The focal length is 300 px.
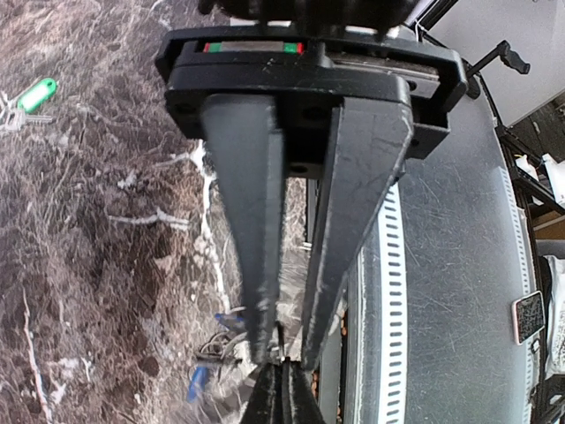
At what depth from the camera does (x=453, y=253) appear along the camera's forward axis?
0.359 meters

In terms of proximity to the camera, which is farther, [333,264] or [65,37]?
[65,37]

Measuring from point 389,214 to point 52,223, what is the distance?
13.53 inches

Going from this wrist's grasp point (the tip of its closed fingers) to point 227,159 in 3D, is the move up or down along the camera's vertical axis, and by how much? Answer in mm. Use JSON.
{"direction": "up", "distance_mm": 68}

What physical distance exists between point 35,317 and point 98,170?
13.7cm

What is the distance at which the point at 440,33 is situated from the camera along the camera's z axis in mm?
658

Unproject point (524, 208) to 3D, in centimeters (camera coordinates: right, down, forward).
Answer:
(54.9, -1.0, 51.1)

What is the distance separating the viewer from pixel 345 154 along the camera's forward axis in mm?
74

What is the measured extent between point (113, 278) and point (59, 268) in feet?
0.156

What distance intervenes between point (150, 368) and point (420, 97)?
0.242 m

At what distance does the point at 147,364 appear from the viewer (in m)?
0.200

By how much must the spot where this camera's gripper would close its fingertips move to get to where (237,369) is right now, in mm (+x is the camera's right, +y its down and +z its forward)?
(-33, 72, 129)

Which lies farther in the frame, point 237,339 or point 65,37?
point 65,37

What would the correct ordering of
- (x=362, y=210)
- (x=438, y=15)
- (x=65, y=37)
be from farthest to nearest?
(x=438, y=15) → (x=65, y=37) → (x=362, y=210)

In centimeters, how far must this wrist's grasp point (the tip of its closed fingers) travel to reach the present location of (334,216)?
5.7

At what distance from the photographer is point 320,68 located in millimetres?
76

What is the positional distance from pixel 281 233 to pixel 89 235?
202mm

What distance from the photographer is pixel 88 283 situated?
20.3 cm

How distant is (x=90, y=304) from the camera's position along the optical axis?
199mm

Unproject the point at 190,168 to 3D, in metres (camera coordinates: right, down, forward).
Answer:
(-0.078, -0.041, 0.268)

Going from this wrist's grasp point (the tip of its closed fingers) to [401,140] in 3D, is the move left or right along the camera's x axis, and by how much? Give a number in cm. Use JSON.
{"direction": "right", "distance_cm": 3.0}

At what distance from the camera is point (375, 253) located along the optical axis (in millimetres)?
308

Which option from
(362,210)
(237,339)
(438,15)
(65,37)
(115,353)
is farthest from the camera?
(438,15)

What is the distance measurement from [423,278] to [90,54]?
1.524 feet

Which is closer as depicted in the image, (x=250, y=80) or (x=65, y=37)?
(x=250, y=80)

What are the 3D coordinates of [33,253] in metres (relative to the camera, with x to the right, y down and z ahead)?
(-0.197, 0.033, 0.191)

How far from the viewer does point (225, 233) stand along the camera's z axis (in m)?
0.261
